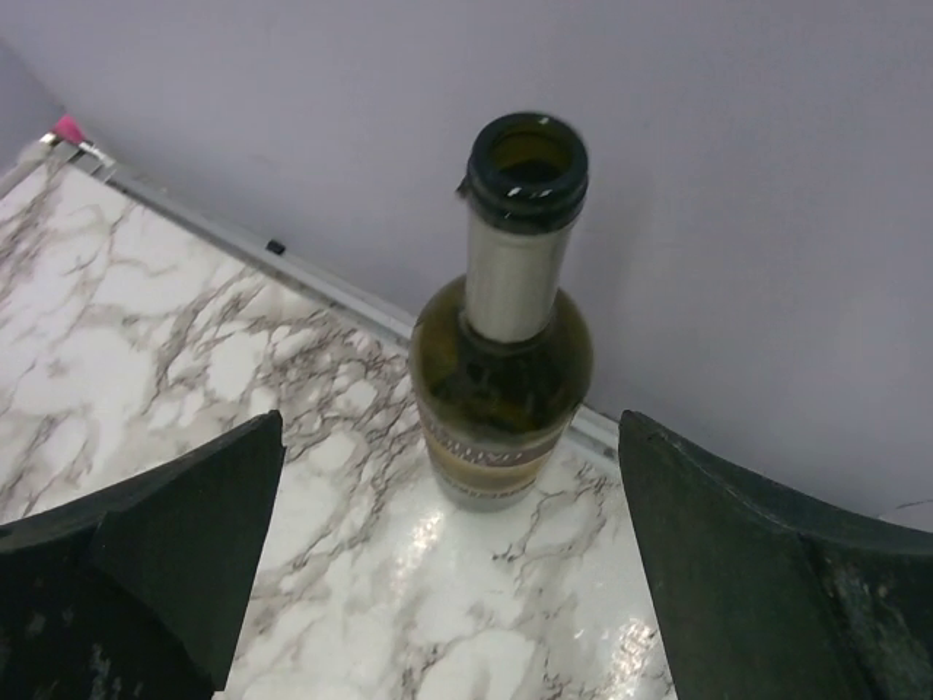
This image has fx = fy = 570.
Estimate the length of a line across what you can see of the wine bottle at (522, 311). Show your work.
True size ≈ 5.8 cm
Edges: (423, 311), (578, 311)
Size in pixels = 578 - 423 = 155 px
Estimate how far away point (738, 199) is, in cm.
22.7
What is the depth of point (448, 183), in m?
0.314
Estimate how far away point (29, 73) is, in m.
0.481
